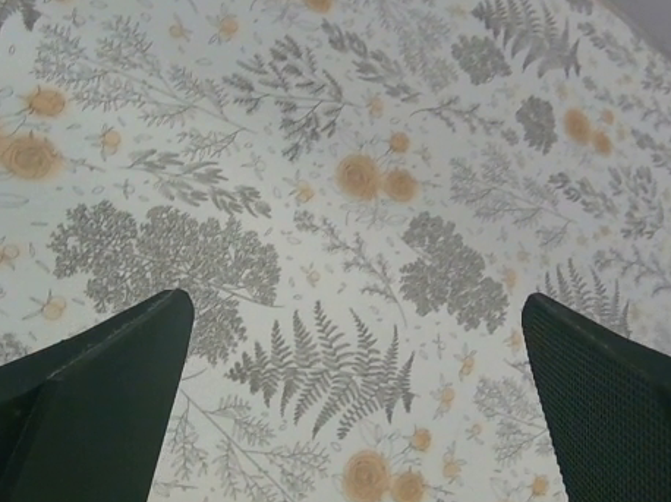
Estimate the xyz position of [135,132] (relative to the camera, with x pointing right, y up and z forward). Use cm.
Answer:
(-13.9, 8.3, 40.2)

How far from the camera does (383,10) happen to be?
51.4 centimetres

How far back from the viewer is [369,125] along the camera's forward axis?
490 millimetres

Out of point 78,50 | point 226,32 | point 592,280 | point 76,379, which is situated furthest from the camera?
point 592,280

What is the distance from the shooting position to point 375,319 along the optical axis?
46.6 centimetres

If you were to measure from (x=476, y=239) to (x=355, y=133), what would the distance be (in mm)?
150

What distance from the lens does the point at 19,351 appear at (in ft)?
1.159

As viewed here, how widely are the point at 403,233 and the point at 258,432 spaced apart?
198 mm

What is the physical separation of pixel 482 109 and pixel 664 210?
11.11 inches

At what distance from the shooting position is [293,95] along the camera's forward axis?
461 millimetres

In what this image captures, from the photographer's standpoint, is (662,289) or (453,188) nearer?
(453,188)

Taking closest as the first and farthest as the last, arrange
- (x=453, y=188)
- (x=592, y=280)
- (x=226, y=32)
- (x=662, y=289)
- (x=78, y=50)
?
(x=78, y=50) → (x=226, y=32) → (x=453, y=188) → (x=592, y=280) → (x=662, y=289)

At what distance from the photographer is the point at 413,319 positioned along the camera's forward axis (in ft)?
1.581

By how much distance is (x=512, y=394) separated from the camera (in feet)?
1.698

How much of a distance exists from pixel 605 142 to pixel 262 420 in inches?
18.93

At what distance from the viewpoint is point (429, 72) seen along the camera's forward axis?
1.732ft

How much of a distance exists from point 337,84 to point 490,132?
16.7 cm

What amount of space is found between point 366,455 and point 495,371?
14.6 cm

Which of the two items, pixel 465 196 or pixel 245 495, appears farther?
pixel 465 196

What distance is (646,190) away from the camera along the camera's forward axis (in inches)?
25.57

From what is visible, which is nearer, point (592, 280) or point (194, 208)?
point (194, 208)

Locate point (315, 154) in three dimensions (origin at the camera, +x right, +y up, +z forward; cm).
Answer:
(-1.5, 7.8, 46.2)

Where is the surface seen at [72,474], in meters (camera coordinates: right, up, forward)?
(-0.042, -0.036, 0.093)
